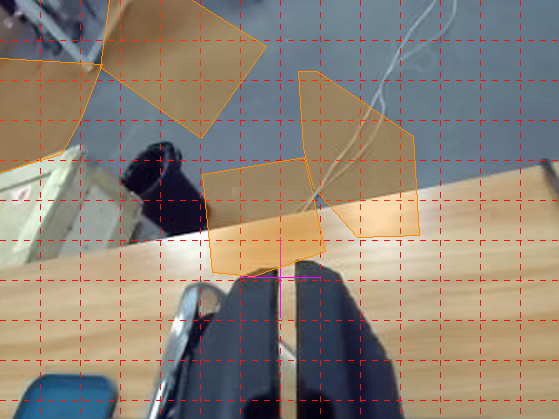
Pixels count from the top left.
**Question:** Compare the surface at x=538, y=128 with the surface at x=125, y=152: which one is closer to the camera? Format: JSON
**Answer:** {"result": "surface at x=538, y=128"}

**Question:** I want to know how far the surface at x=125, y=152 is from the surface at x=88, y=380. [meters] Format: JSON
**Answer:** {"result_m": 2.07}

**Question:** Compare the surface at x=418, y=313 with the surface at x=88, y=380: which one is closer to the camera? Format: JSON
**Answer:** {"result": "surface at x=418, y=313"}

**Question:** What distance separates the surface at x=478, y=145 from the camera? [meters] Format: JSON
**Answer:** {"result_m": 1.56}

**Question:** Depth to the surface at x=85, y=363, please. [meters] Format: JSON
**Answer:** {"result_m": 0.67}

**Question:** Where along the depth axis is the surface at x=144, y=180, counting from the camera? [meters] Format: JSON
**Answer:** {"result_m": 1.89}

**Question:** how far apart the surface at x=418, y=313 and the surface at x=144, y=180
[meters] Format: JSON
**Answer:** {"result_m": 1.54}

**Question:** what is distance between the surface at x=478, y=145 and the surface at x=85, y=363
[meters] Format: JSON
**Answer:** {"result_m": 1.27}

